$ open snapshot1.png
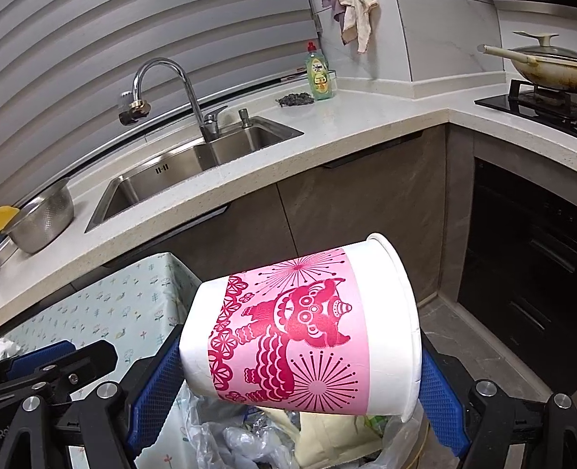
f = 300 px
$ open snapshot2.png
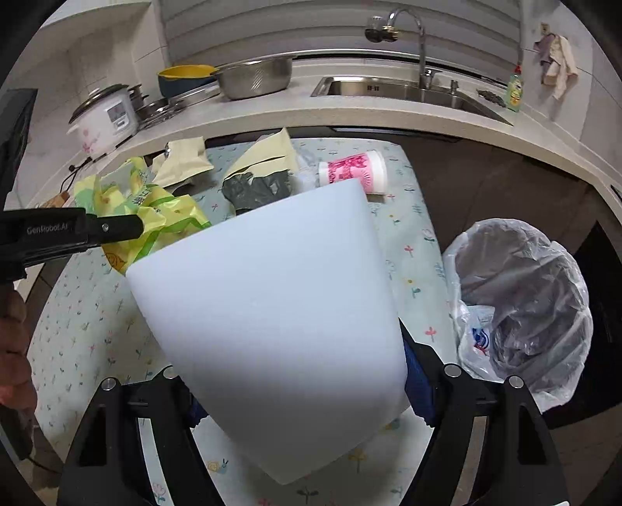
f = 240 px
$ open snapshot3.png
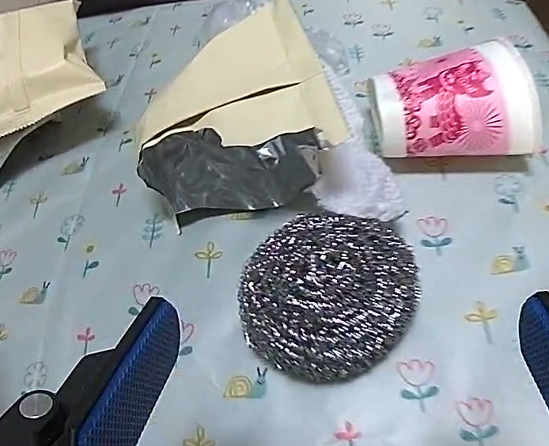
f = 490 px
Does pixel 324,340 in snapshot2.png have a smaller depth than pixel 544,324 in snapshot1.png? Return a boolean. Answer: true
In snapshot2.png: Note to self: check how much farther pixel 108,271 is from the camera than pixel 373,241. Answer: approx. 0.20 m
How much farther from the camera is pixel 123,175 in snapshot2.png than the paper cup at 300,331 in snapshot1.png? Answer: 0.07 m
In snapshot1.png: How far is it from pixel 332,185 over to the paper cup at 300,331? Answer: approx. 0.59 m
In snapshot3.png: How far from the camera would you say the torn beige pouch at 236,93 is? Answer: approx. 0.22 m
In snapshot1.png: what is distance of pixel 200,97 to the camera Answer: approx. 1.01 m
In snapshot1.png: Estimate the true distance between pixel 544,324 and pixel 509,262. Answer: approx. 0.22 m
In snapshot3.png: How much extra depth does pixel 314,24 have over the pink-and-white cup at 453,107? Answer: approx. 0.14 m
